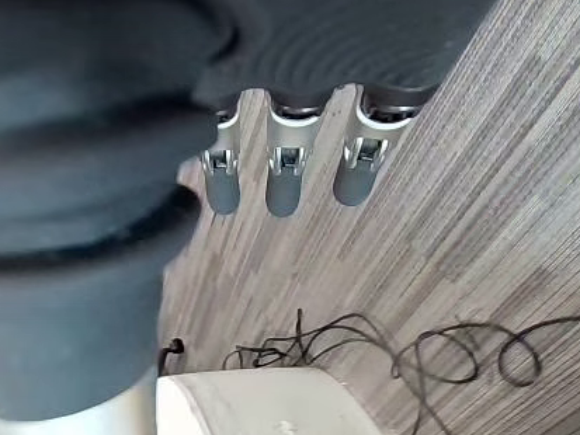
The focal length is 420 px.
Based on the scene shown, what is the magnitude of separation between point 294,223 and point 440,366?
0.486 metres

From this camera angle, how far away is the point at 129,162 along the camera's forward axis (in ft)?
0.165

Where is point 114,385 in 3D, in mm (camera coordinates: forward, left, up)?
(76, 33, -32)

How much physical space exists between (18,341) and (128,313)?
1.7cm

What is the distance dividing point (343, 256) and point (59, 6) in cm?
93.8

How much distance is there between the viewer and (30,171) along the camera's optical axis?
4.4cm

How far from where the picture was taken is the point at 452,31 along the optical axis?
68 millimetres

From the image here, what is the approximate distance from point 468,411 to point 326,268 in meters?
0.411

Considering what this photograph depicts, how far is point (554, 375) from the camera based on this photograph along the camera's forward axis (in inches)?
25.35

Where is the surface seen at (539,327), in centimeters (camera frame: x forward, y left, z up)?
(65.2, -36.9, -16.5)

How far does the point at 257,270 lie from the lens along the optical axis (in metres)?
1.276

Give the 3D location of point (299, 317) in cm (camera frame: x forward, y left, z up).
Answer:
(111.8, -2.6, -26.9)

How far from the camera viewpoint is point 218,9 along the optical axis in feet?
0.165

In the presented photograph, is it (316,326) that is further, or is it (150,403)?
(316,326)

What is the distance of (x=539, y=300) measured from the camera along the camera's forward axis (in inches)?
25.71

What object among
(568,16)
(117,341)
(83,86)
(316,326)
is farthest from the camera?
(316,326)

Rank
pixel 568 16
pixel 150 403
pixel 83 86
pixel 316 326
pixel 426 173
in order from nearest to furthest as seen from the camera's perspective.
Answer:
1. pixel 83 86
2. pixel 150 403
3. pixel 568 16
4. pixel 426 173
5. pixel 316 326

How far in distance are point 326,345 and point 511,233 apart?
0.513 meters

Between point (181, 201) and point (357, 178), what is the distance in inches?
4.53

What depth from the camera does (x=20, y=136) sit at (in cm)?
4.3

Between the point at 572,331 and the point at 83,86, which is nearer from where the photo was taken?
the point at 83,86

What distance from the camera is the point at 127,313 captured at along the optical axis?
2.59 inches

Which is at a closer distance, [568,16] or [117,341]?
[117,341]
